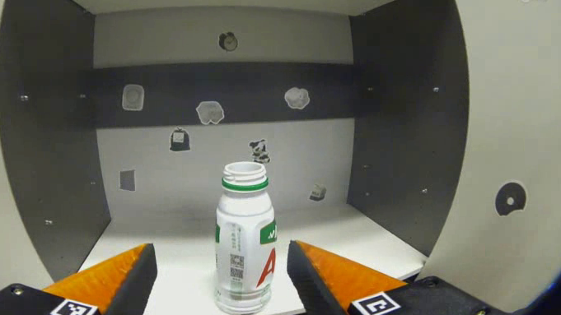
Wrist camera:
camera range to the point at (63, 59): 236 mm
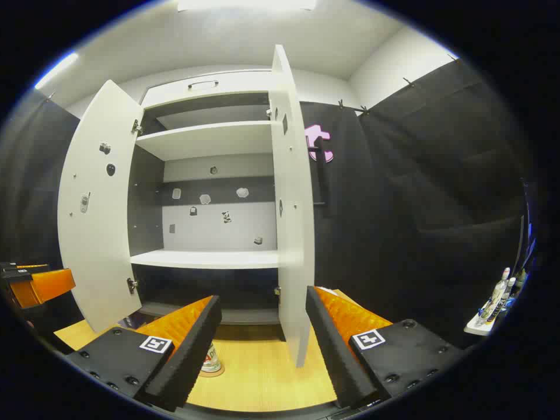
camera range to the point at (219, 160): 802 mm
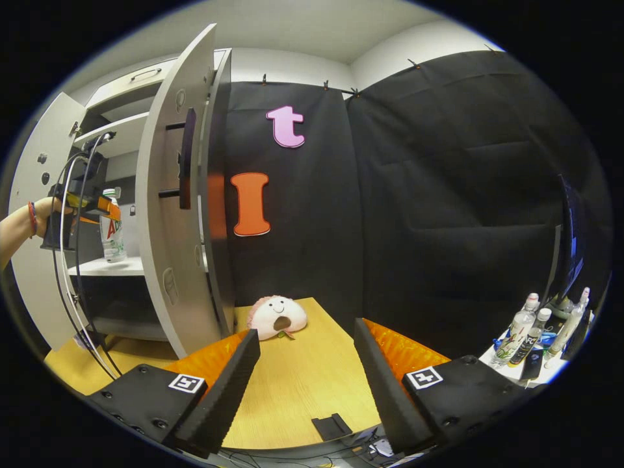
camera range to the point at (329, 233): 1050 mm
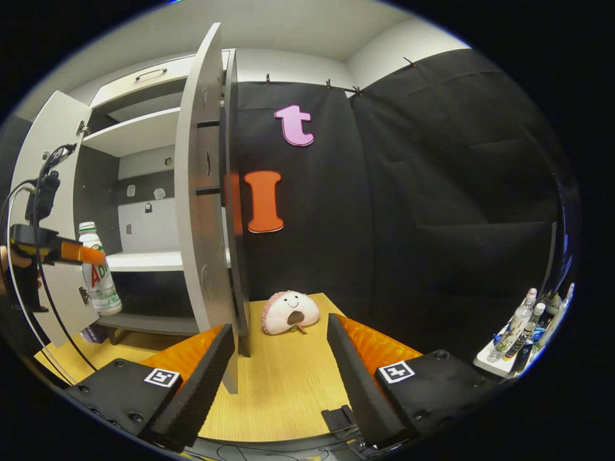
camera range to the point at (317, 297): 995 mm
